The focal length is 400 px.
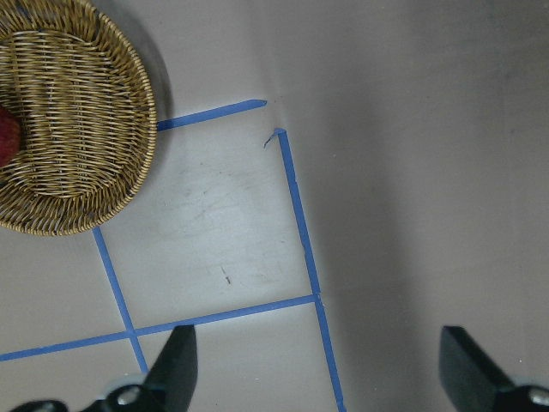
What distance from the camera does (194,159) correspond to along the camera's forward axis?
44.6cm

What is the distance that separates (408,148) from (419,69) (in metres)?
0.08

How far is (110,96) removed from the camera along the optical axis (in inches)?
16.73

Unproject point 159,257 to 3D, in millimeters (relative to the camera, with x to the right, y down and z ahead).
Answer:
(-146, 63, 478)

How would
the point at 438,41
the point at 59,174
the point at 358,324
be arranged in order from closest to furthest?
the point at 438,41 → the point at 59,174 → the point at 358,324

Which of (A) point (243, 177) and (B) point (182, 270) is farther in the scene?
(B) point (182, 270)

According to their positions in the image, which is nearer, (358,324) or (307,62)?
(307,62)

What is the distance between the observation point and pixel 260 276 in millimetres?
482

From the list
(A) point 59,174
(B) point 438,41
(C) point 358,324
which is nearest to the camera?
(B) point 438,41

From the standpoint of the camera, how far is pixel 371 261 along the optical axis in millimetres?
474

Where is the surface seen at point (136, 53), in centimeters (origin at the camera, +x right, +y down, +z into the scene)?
(-13.9, -14.5, 38.2)

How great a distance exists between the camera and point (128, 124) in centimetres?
43.5

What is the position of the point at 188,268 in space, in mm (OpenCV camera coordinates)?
(-112, 76, 481)

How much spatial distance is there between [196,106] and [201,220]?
0.421 feet

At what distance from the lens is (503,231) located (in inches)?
18.19

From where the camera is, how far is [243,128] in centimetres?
43.6

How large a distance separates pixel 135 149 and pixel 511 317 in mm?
485

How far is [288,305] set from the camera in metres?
0.49

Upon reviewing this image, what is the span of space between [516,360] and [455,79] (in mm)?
361

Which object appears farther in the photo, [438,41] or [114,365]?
[114,365]

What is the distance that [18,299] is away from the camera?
19.57 inches

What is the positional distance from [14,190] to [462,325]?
55.1 centimetres

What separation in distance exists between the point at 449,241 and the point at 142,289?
37.1cm
